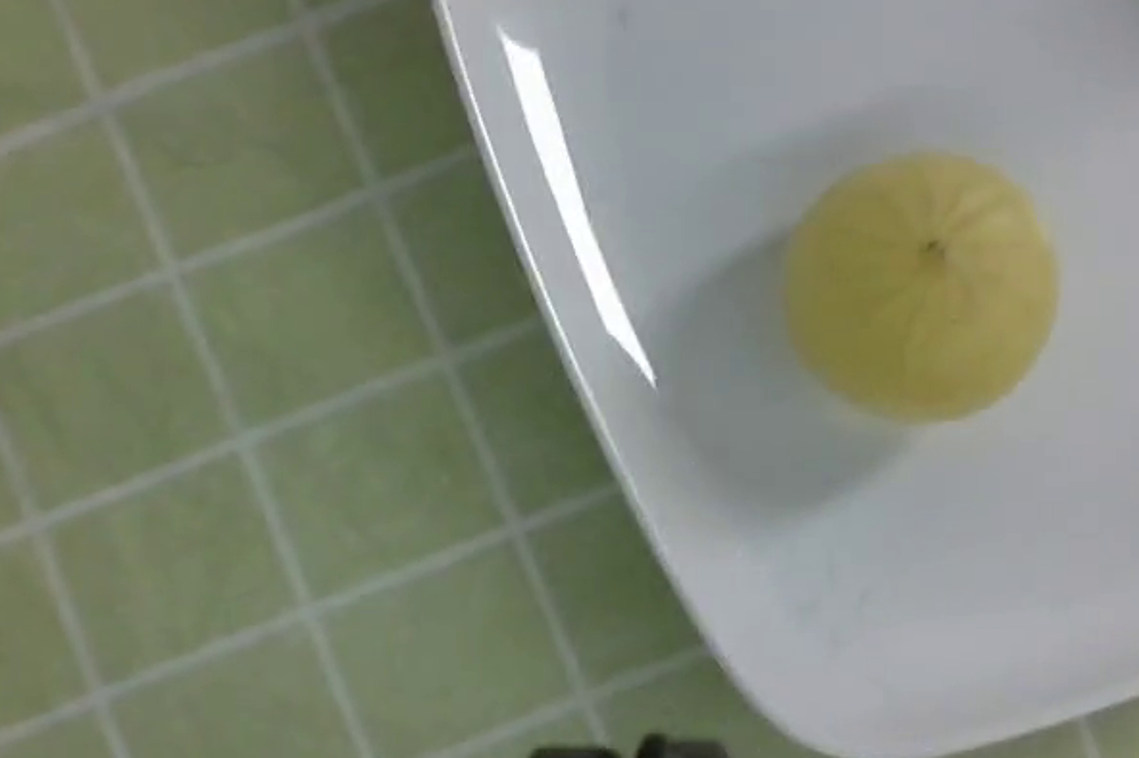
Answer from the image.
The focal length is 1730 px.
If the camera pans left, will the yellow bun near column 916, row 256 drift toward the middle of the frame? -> no
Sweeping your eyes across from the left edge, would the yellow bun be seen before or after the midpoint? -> after
